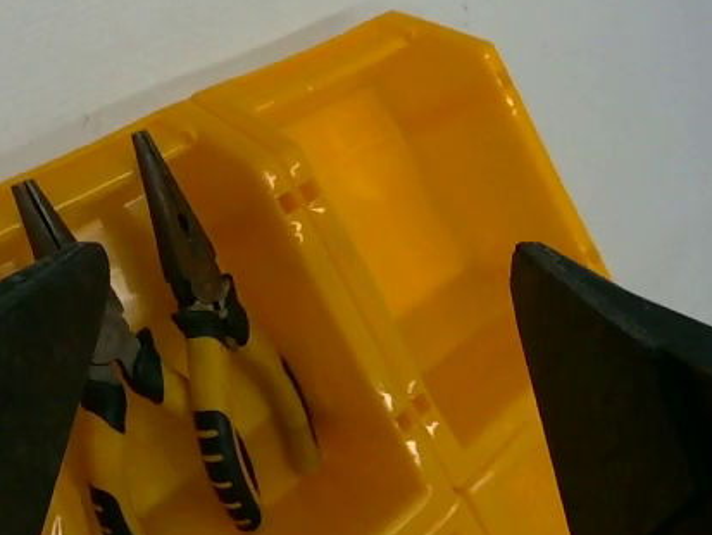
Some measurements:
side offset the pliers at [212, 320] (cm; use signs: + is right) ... -3.9
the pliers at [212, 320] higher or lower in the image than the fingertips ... lower
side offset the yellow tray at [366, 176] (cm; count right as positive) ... 2.2
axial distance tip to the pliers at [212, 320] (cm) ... 3.6
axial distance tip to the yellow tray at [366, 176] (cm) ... 13.5
